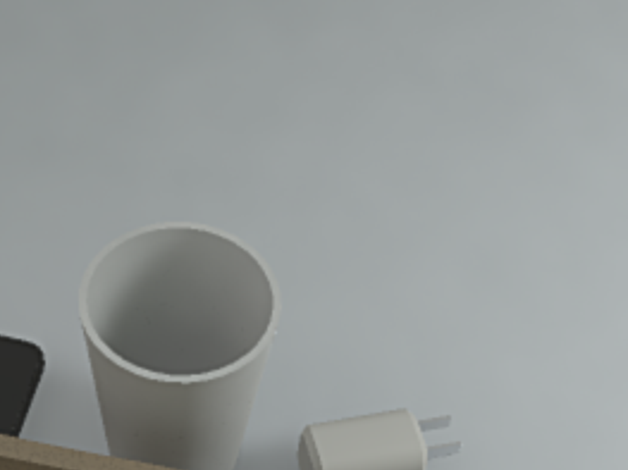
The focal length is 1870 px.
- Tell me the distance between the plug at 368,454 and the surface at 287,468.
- Approx. 4.3 cm.
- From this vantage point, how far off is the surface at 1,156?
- Approx. 86.1 cm.
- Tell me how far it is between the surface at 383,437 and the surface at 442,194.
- Approx. 16.2 cm.
